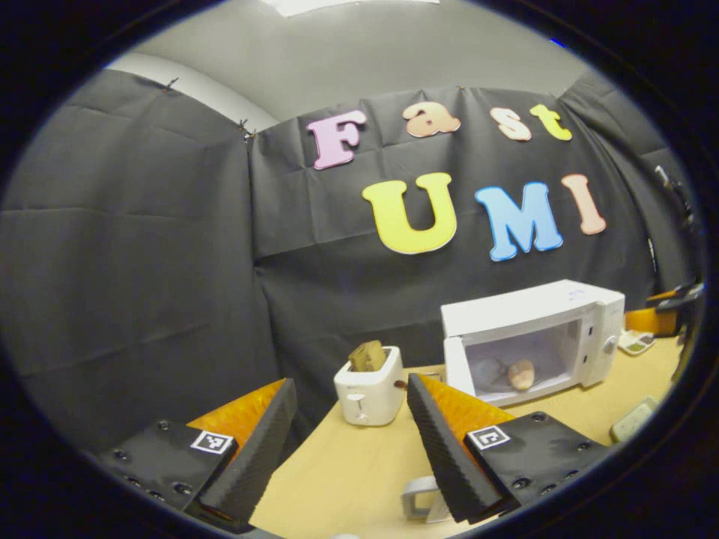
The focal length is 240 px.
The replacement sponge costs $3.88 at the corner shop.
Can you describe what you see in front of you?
A two-fingered gripper reaches toward a pale wooden table with a white toaster and an open white microwave, in front of black curtains with colourful letters spelling "Fast UMI".
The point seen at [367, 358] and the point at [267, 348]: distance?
467 mm.
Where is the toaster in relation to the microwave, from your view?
The toaster is on the table, to the left of the microwave.
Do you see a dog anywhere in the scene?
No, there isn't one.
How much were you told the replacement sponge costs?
The replacement sponge costs $3.88.
